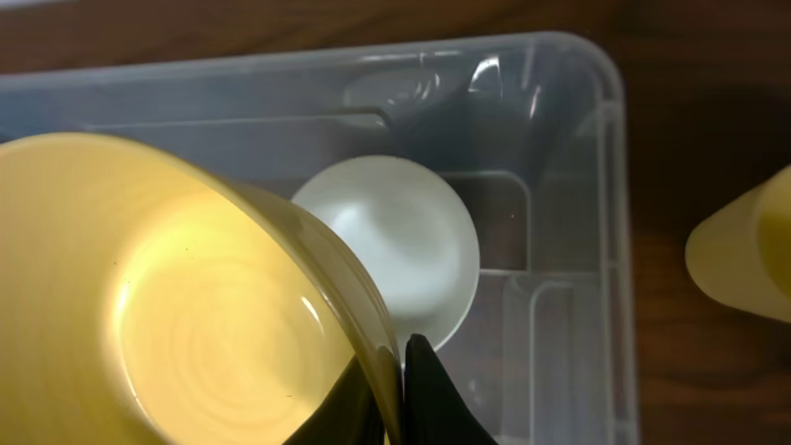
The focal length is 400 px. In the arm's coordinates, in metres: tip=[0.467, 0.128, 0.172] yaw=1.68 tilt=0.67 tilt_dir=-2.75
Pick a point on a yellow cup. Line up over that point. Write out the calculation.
Yellow cup: pixel (87, 183)
Where the gripper would land: (441, 334)
Offset right in the image ≈ -0.089 m
Offset up in the image ≈ 0.048 m
Image right, in the arm's axes = (cos(yaw), sin(yaw)) = (cos(1.68), sin(1.68)) = (-0.109, 0.994)
Image up, in the arm's axes = (-sin(yaw), cos(yaw)) = (-0.994, -0.109)
Move = offset right × image right + offset up × image up = -0.089 × (-0.109, 0.994) + 0.048 × (-0.994, -0.109) = (-0.038, -0.094) m
Target = tip + move = (0.467, 0.128) + (-0.038, -0.094) = (0.429, 0.034) m
Length of the move = √((-0.038)² + (-0.094)²) = 0.101 m
Lined up before moving (within 0.02 m)? 0.101 ≥ 0.02, so no
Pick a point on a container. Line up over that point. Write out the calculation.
Container: pixel (553, 376)
Where the gripper would land: (441, 334)
Offset right in the image ≈ 0.062 m
Offset up in the image ≈ -0.028 m
Image right, in the arm's axes = (cos(yaw), sin(yaw)) = (cos(1.68), sin(1.68)) = (-0.109, 0.994)
Image up, in the arm's axes = (-sin(yaw), cos(yaw)) = (-0.994, -0.109)
Move = offset right × image right + offset up × image up = 0.062 × (-0.109, 0.994) + (-0.028) × (-0.994, -0.109) = (0.021, 0.065) m
Target = tip + move = (0.467, 0.128) + (0.021, 0.065) = (0.488, 0.193) m
Length of the move = √(0.021² + 0.065²) = 0.068 m
Lined up before moving (within 0.02 m)? 0.068 ≥ 0.02, so no
